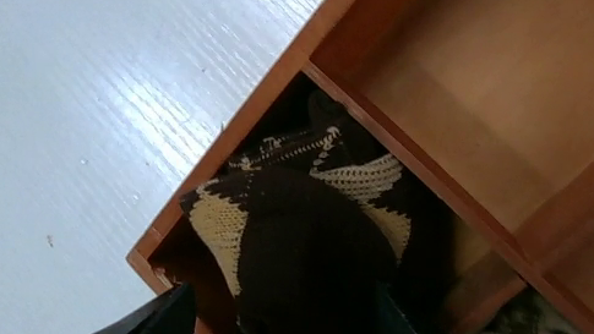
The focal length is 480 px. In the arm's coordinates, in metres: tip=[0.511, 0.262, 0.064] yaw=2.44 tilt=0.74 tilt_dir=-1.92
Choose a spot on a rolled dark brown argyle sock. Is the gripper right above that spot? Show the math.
Rolled dark brown argyle sock: at (301, 275)
Going straight down, the gripper lands at: (281, 295)
Offset right in the picture ≈ 0.013 m
Offset up in the picture ≈ 0.012 m
Picture right, in the arm's axes = (cos(yaw), sin(yaw)) = (cos(2.44), sin(2.44)) = (-0.764, 0.645)
Picture up, in the arm's axes = (-sin(yaw), cos(yaw)) = (-0.645, -0.764)
Move = offset right · picture right + offset up · picture up = 0.013 · (-0.764, 0.645) + 0.012 · (-0.645, -0.764) = (-0.018, -0.001) m
Target = tip + move = (0.511, 0.262) + (-0.018, -0.001) = (0.493, 0.261) m
Length of the move = √((-0.018)² + (-0.001)²) = 0.018 m
Lined up (within 0.02 m)? 0.018 < 0.02, so yes
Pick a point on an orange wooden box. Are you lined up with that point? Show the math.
Orange wooden box: at (259, 110)
Going straight down, the gripper lands at: (281, 295)
Offset right in the picture ≈ -0.006 m
Offset up in the picture ≈ 0.055 m
Picture right, in the arm's axes = (cos(yaw), sin(yaw)) = (cos(2.44), sin(2.44)) = (-0.764, 0.645)
Picture up, in the arm's axes = (-sin(yaw), cos(yaw)) = (-0.645, -0.764)
Move = offset right · picture right + offset up · picture up = -0.006 · (-0.764, 0.645) + 0.055 · (-0.645, -0.764) = (-0.031, -0.046) m
Target = tip + move = (0.511, 0.262) + (-0.031, -0.046) = (0.480, 0.216) m
Length of the move = √((-0.031)² + (-0.046)²) = 0.055 m
Lined up (within 0.02 m)? 0.055 ≥ 0.02, so no
